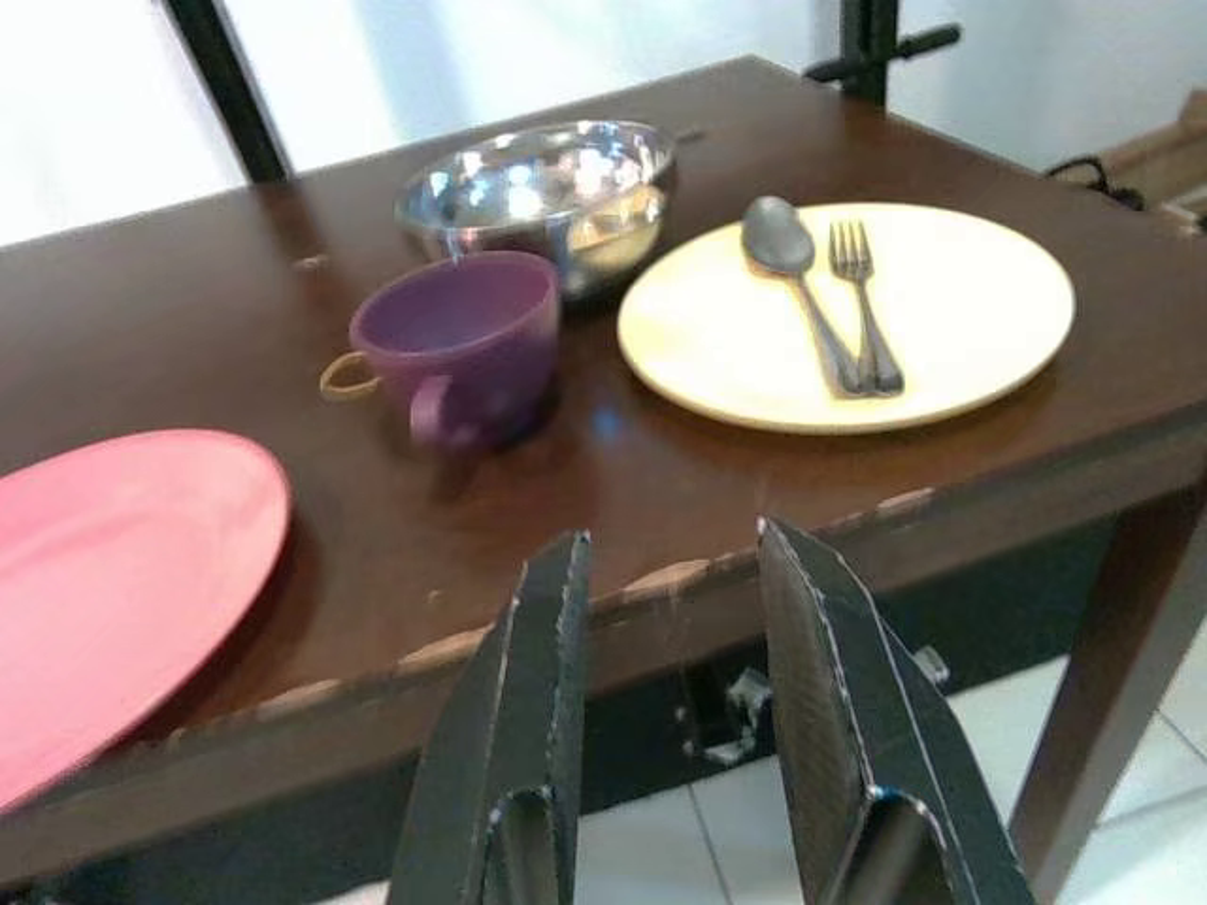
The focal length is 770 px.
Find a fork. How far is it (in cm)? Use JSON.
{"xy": [849, 236], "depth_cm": 44.4}
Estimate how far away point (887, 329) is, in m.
0.385
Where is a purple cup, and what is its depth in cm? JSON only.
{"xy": [483, 344], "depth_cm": 32.2}
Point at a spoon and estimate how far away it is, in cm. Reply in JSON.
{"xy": [777, 244], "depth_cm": 43.7}
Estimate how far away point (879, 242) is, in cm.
44.0
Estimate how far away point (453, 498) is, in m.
0.346
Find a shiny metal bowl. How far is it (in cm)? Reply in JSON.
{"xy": [517, 197], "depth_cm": 50.3}
